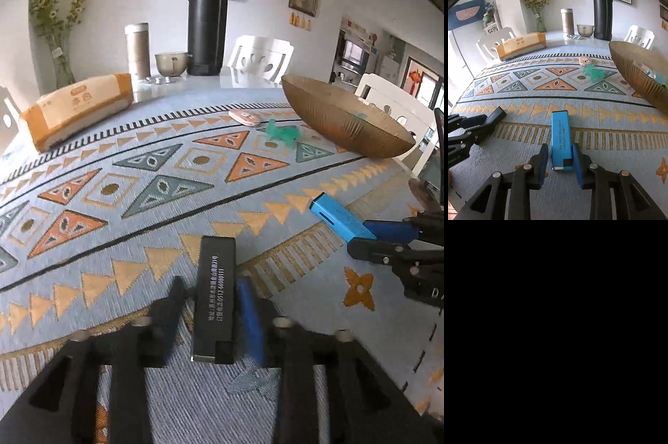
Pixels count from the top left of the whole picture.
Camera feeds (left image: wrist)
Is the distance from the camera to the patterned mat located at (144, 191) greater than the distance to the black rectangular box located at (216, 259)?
yes
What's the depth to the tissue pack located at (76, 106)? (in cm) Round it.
23 cm
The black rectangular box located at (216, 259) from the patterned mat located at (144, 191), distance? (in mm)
98 mm
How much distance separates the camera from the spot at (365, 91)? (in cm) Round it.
54 cm
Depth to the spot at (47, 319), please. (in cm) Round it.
9 cm
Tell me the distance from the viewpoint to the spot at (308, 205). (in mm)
187 mm
